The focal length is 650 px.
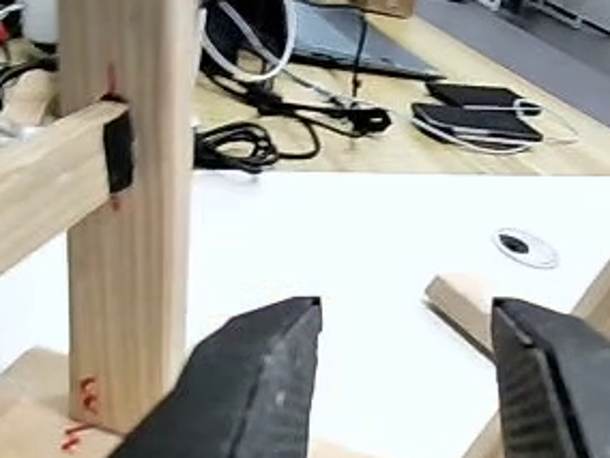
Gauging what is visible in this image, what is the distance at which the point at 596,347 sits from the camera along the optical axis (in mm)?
72

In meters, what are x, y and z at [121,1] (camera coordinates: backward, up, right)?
(-0.206, 0.064, -0.051)

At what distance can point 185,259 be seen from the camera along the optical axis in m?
0.23

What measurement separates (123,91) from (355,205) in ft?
1.07

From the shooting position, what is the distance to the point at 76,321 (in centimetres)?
23.7

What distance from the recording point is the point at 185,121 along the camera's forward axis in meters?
0.22

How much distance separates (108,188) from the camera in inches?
8.20

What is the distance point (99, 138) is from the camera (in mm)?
200

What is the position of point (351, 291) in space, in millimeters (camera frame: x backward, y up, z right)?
(-414, -40, 29)

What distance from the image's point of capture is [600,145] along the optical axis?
871mm

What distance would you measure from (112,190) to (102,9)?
0.05 meters

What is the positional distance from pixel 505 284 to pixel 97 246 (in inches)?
12.58

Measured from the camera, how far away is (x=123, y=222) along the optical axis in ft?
0.73

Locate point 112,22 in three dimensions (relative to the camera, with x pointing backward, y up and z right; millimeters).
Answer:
(-209, 59, -54)

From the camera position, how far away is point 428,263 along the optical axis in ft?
1.53

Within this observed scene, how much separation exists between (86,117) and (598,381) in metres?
0.17
